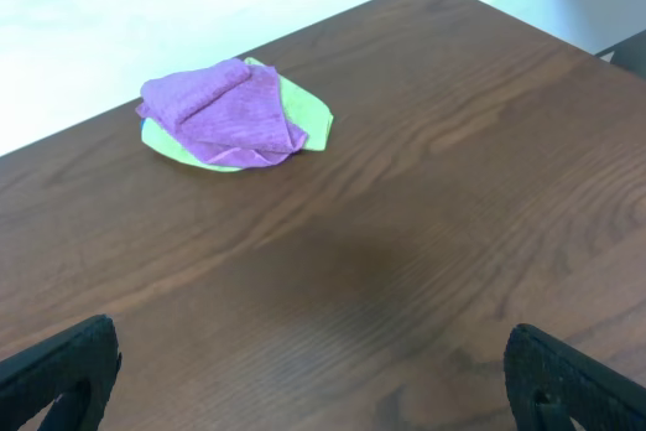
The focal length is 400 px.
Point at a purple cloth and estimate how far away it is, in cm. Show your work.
Pixel: (214, 104)
Endpoints: (208, 69), (232, 165)
Span in pixels = √((232 − 208)² + (165 − 69)²) = 99 px
Real span ≈ 12.0 cm
Distance = focal length × real span ÷ span in pixels = 400 × 12.0 ÷ 99 = 48.5 cm
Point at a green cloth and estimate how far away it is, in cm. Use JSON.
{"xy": [307, 113], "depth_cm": 48.4}
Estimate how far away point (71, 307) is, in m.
0.40
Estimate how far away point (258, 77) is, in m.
0.47
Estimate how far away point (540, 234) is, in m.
0.38
